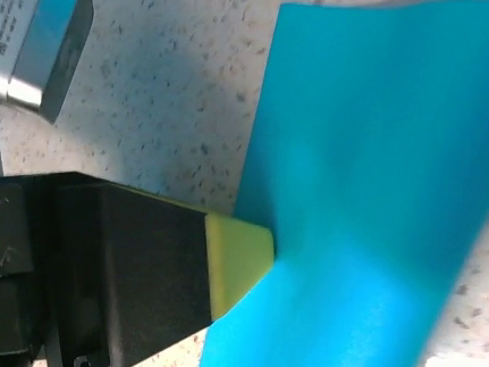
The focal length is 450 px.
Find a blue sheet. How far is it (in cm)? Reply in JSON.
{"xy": [395, 116], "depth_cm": 13.2}
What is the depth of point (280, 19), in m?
0.151
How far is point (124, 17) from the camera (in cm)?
20.1
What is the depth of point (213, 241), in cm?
13.9
